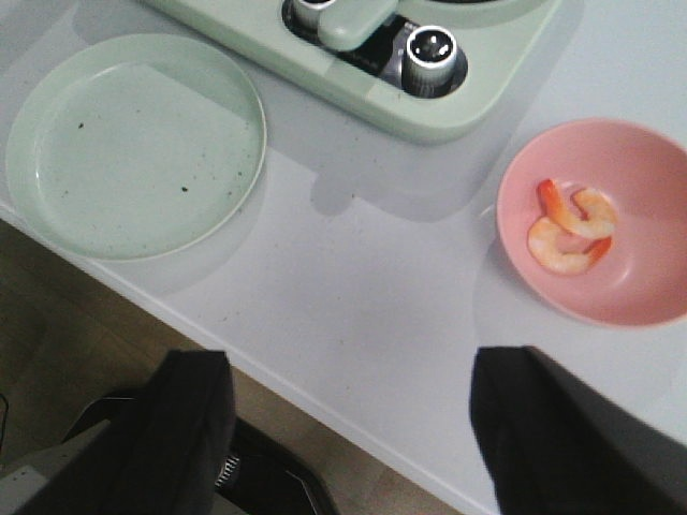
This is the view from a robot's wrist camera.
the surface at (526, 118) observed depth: 40.1 centimeters
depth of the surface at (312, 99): 40.8 centimeters
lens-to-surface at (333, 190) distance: 38.5 centimeters
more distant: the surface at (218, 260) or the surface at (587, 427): the surface at (218, 260)
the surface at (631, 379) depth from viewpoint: 33.9 centimeters
